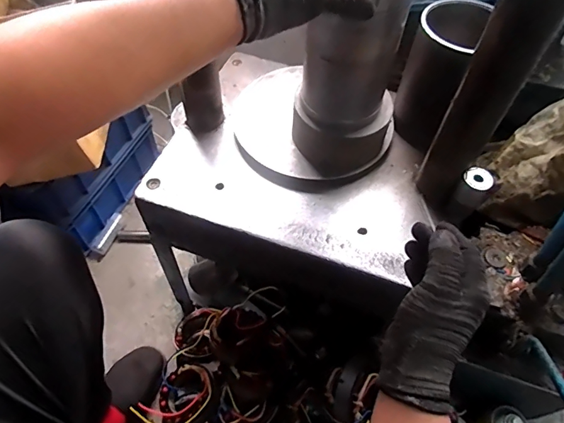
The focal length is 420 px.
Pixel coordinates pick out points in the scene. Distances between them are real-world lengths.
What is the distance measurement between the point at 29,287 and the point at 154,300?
1.751 ft

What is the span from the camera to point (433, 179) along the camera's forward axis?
2.048ft

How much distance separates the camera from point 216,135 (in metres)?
0.705

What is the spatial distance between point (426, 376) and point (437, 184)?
1.139 feet

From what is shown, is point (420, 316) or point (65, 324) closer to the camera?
point (420, 316)

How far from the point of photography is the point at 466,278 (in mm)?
374

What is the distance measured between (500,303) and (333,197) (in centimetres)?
30.2

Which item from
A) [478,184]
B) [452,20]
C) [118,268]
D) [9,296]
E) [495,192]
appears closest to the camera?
[9,296]

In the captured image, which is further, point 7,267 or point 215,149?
point 215,149

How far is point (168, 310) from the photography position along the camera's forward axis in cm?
98.9

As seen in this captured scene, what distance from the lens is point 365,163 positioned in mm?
652

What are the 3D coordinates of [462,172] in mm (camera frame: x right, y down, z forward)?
(251, -55, 585)

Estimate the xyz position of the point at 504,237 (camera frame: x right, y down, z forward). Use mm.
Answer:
(381, 45, 723)

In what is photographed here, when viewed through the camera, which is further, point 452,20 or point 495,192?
point 495,192

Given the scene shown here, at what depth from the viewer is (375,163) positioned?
0.664m

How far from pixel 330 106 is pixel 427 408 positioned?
591 millimetres

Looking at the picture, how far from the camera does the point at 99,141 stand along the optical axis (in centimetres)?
83.7

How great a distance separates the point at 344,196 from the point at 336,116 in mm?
227

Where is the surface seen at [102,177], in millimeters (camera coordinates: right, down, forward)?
(-430, -82, 1014)

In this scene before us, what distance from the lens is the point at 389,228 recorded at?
61.4cm

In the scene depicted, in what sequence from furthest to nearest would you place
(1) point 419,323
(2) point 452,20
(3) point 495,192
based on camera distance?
(3) point 495,192
(2) point 452,20
(1) point 419,323

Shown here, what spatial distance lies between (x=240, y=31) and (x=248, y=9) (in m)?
0.023

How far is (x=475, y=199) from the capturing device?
58.7 cm
